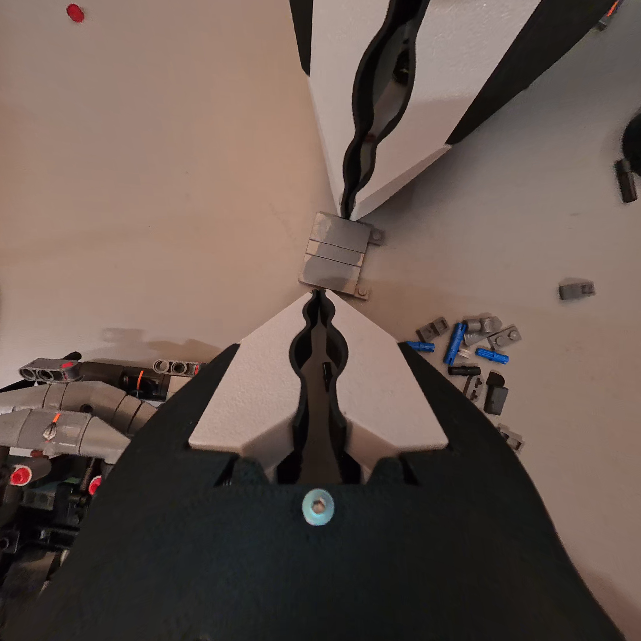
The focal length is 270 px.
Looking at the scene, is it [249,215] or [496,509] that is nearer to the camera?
[496,509]

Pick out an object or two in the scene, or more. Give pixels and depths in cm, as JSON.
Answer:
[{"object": "red stud", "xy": [74, 13], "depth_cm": 15.7}, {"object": "part-built grey model", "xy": [69, 416], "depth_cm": 10.3}]

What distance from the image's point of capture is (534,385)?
0.151 meters

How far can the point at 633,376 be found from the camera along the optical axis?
0.150 m

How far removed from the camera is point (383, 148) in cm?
10.5

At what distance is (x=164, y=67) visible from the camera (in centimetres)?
15.9

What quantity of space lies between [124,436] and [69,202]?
0.146 metres

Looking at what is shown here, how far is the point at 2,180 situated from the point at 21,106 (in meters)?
0.046

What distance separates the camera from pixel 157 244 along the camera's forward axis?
0.156m

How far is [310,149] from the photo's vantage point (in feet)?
0.515

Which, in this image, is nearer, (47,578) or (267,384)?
(267,384)

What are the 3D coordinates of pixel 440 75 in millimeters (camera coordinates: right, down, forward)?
(36, -74, 82)

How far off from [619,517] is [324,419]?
6.69 inches

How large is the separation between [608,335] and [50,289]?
319 millimetres

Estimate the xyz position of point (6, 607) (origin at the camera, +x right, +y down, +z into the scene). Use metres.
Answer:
(-0.125, 0.115, 0.107)

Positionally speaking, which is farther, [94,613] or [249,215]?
[249,215]

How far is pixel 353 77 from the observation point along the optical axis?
0.302 ft

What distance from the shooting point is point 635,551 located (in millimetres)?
147
